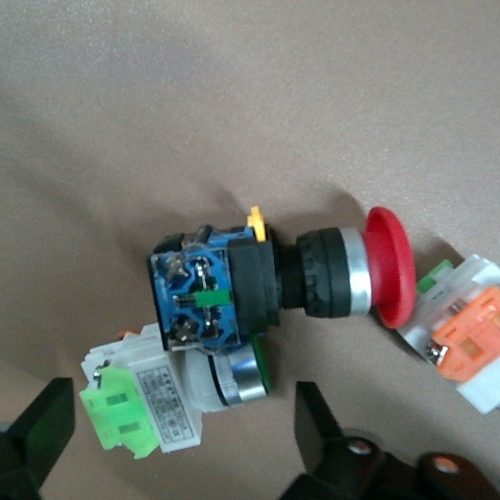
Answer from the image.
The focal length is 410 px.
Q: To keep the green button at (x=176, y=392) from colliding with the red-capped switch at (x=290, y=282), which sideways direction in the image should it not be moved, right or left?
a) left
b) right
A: b
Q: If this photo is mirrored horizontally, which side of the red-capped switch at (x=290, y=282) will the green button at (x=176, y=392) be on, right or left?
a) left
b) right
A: b
